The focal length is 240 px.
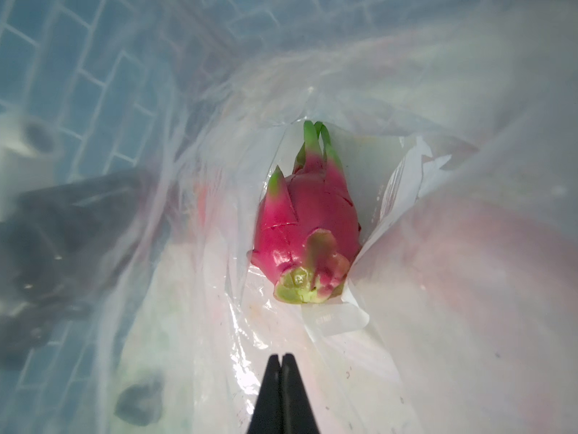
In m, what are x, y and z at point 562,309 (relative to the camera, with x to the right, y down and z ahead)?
(0.158, 0.050, 0.148)

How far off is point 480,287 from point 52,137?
56.7cm

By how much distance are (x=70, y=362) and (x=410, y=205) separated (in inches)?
26.76

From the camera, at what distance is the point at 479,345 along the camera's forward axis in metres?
0.164

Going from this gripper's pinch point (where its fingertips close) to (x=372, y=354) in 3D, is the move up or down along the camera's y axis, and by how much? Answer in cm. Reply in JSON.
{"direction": "down", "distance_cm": 5.0}

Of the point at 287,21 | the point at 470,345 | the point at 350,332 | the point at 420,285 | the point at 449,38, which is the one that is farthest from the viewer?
the point at 287,21

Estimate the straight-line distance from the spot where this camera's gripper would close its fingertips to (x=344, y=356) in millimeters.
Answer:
142

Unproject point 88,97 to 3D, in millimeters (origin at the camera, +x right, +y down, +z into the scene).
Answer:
(-330, -182, 388)

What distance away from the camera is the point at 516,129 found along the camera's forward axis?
18.7 centimetres

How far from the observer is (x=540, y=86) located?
186 mm

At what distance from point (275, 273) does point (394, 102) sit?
0.651 ft

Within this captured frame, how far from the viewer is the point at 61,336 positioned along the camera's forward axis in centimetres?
44.6

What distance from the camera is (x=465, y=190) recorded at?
19.5 centimetres

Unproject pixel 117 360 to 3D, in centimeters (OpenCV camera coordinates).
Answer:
(-34.8, 27.2, 46.5)

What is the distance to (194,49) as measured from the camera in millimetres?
477

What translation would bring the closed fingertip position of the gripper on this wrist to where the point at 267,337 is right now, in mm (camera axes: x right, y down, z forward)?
(-19, 70, 170)

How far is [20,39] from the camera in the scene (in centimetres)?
32.2

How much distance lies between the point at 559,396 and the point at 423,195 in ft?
0.445

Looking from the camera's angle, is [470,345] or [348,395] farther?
[348,395]

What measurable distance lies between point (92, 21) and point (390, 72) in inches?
17.49

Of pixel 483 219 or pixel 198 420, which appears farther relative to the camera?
pixel 198 420

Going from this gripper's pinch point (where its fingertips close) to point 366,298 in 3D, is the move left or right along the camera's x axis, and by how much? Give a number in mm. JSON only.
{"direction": "right", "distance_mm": 72}

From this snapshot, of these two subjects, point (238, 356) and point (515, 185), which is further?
point (238, 356)

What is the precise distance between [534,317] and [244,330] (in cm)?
25.1

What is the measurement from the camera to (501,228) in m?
0.175

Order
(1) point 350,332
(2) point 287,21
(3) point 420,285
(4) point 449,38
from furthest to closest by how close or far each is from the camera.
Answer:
(2) point 287,21
(4) point 449,38
(1) point 350,332
(3) point 420,285

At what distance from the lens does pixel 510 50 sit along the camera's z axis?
204 mm
